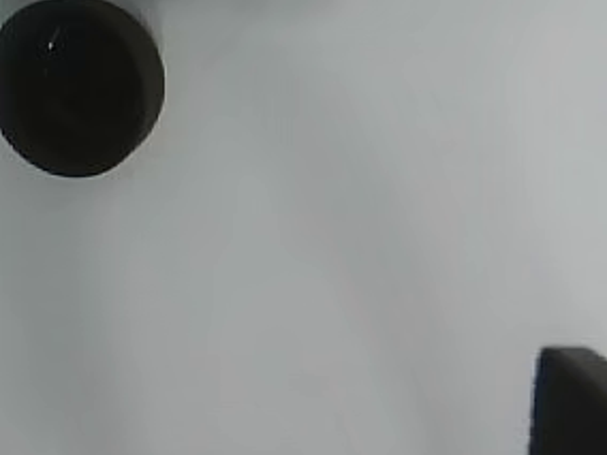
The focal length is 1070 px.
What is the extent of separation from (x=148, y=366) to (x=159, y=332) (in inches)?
0.50

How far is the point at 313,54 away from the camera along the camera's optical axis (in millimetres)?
296

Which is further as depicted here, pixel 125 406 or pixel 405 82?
pixel 125 406

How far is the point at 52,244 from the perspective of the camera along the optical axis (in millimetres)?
334

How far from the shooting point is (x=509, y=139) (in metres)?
0.292

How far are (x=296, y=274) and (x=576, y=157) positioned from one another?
8.5 centimetres

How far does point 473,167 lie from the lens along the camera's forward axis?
29.7 centimetres

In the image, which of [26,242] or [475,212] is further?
[26,242]

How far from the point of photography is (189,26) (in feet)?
0.987

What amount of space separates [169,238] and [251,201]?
0.029 m

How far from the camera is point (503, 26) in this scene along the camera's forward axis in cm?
28.3

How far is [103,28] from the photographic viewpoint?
0.957 feet

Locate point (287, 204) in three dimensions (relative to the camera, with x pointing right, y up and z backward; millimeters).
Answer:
(-5, 7, -312)

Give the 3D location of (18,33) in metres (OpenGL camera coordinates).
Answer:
(-0.079, 0.054, -0.288)

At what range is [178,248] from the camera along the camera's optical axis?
1.066 ft

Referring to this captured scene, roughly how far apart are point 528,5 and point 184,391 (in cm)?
15.7

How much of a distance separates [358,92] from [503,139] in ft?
0.133

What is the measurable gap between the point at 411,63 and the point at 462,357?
86mm

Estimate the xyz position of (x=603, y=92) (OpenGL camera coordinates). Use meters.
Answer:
(0.076, 0.035, -0.283)

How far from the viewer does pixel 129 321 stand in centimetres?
33.7
